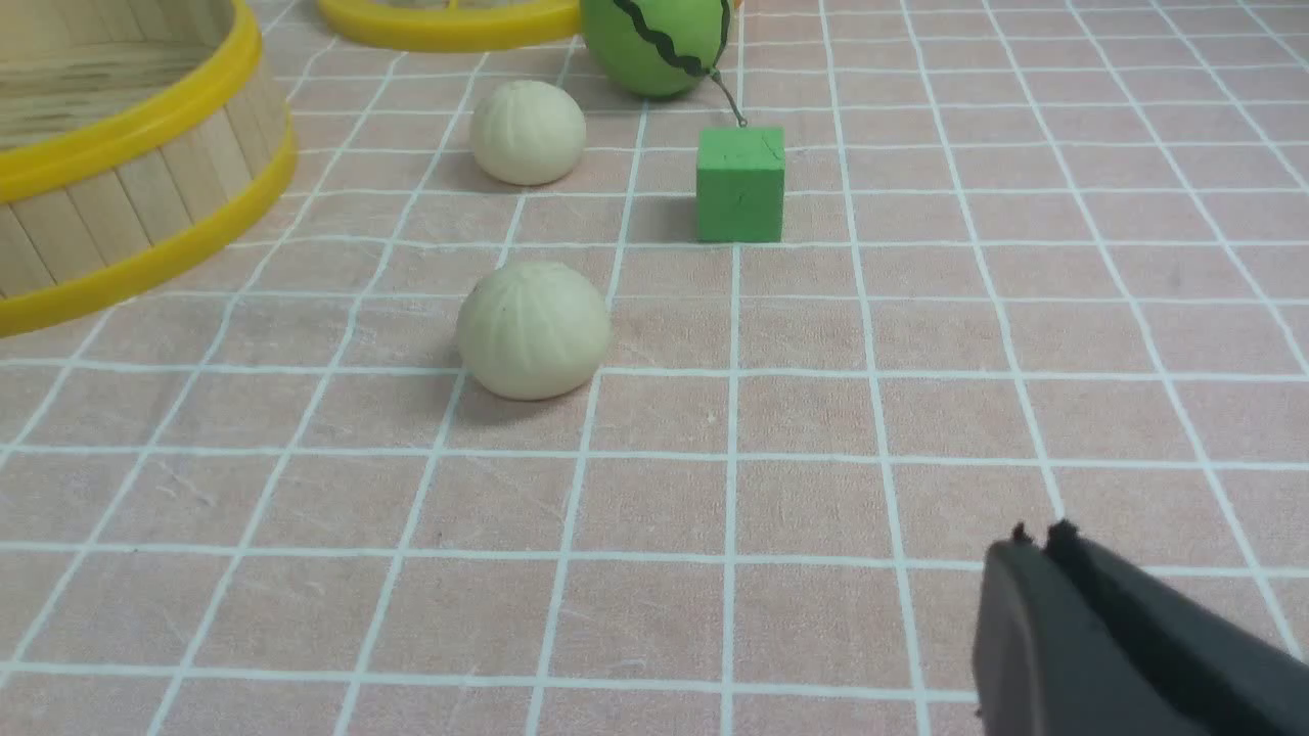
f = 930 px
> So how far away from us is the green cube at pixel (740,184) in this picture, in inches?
15.0
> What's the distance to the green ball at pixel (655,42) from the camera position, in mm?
451
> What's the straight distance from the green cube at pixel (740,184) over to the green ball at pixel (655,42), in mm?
115
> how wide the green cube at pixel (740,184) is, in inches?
1.4
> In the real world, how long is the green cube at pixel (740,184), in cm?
5.3
